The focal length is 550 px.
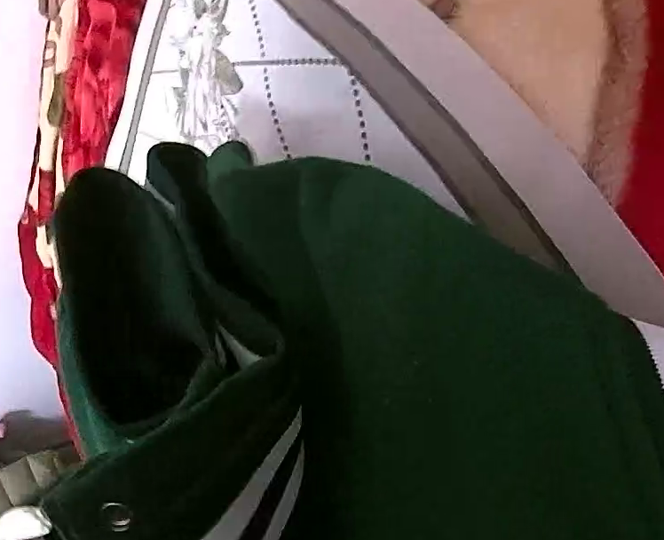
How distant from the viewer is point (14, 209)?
1201 millimetres

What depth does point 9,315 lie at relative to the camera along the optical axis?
1.448m

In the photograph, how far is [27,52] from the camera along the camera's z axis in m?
0.924

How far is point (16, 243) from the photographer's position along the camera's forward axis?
1.285 metres

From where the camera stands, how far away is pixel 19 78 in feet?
3.142
